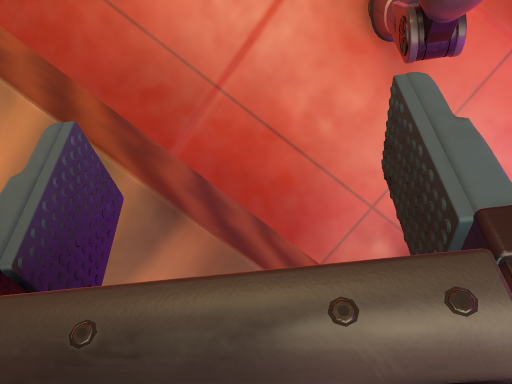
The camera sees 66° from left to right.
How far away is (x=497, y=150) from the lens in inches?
34.92

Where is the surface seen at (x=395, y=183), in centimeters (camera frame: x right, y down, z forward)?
(4.4, -0.3, 12.3)

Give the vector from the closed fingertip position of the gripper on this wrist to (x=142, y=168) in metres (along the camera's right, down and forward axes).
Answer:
(-0.045, 0.005, 0.046)

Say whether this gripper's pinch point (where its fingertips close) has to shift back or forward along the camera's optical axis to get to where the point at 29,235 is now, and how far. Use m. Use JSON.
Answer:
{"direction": "back", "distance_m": 0.036}

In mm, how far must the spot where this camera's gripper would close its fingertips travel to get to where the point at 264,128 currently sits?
791

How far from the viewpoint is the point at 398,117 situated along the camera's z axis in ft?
0.358

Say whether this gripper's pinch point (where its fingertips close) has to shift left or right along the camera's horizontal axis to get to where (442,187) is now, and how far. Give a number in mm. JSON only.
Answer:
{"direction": "right", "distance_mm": 45}

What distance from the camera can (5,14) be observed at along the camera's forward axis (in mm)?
886

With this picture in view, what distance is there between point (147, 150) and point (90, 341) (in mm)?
145

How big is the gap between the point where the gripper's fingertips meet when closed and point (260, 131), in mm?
792

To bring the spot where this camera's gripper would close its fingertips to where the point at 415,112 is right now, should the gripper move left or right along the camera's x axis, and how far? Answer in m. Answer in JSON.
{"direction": "right", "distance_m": 0.046}

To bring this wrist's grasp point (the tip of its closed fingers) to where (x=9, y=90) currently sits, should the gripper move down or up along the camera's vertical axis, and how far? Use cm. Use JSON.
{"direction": "up", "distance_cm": 2.5}

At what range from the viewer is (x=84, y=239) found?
11.8cm

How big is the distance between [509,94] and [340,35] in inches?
15.38

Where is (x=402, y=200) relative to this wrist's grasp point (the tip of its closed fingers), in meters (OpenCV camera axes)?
(0.048, 0.018, -0.015)

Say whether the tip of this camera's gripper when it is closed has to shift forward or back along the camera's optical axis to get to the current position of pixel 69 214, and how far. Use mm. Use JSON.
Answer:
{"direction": "back", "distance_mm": 19}

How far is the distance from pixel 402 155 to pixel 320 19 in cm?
82.2

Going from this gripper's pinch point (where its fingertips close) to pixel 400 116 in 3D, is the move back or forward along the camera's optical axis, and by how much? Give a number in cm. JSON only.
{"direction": "back", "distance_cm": 2.1}

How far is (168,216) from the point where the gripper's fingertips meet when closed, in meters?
0.056

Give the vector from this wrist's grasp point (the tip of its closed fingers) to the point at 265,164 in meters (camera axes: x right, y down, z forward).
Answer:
(0.028, -0.049, 0.800)
